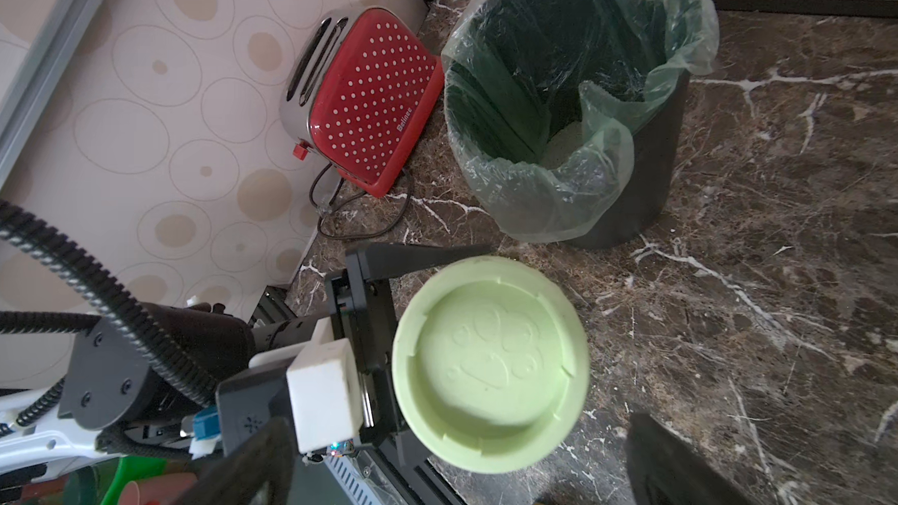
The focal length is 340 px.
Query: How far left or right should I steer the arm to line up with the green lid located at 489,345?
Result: Right 1.1 cm.
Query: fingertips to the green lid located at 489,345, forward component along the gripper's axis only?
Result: About 4.3 cm.
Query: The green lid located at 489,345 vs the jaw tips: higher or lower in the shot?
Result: Higher.
